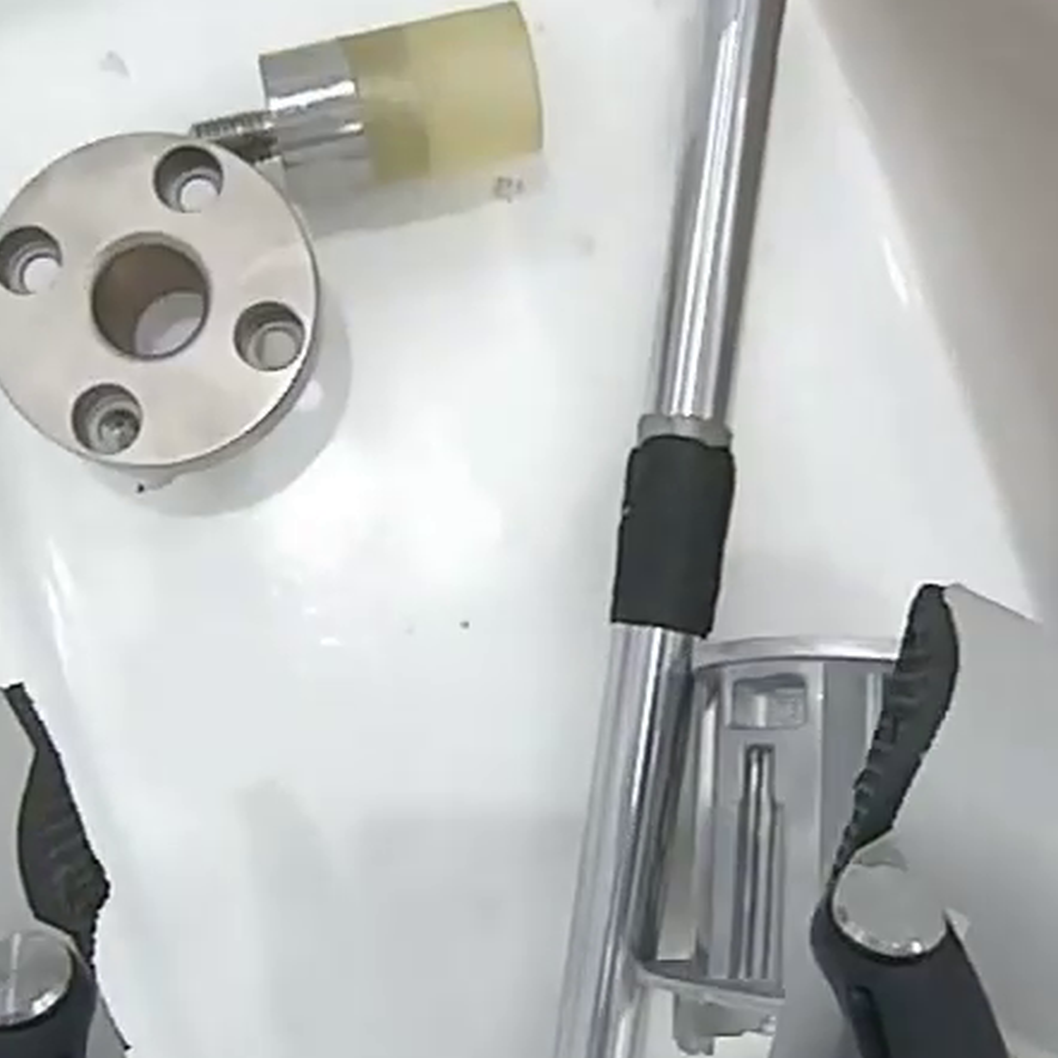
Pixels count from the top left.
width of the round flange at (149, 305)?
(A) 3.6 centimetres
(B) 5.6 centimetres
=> (B)
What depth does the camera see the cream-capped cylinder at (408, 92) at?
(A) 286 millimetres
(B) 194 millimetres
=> (B)
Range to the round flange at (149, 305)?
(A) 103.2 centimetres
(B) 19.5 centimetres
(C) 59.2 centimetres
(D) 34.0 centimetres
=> (B)
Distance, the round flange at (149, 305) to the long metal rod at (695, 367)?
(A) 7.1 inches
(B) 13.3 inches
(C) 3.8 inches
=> (C)
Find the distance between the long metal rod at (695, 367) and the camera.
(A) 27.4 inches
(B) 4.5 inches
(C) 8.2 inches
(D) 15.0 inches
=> (C)
